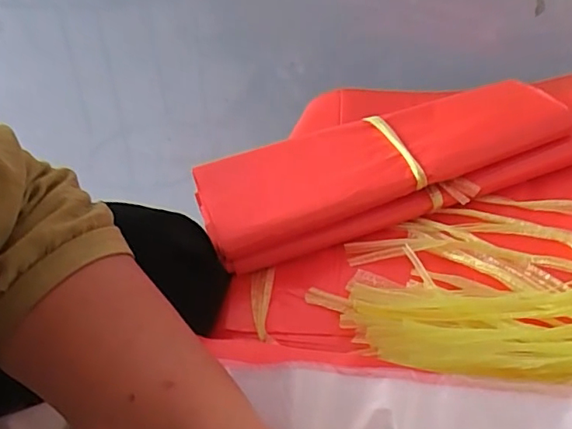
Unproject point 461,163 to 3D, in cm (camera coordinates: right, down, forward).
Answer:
(16.2, -4.7, 48.6)

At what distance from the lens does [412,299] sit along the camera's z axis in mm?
398

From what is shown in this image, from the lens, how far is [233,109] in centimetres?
127.3

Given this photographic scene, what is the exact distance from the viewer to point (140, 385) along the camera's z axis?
24.2cm

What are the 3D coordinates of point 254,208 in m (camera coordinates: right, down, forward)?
(-0.027, -0.005, 0.454)

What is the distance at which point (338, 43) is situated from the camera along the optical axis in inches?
39.02

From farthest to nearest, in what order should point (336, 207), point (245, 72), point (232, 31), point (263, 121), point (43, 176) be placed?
1. point (263, 121)
2. point (245, 72)
3. point (232, 31)
4. point (336, 207)
5. point (43, 176)

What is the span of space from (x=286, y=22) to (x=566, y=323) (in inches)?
30.59

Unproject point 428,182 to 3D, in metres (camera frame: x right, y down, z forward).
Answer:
(0.129, -0.029, 0.477)

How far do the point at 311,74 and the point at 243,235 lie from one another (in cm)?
76.6

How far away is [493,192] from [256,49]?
717 millimetres

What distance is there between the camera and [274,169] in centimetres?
48.5

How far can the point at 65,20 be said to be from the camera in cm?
112.0

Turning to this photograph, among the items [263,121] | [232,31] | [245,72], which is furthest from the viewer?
[263,121]

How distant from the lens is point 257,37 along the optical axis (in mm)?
1056

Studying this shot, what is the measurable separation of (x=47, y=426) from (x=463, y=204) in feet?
1.257

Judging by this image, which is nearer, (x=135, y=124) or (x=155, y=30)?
(x=155, y=30)

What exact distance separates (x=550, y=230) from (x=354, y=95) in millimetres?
294

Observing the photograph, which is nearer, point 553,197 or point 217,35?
point 553,197

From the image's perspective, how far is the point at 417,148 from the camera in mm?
495

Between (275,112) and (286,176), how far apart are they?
82.4cm

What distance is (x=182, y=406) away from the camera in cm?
22.9
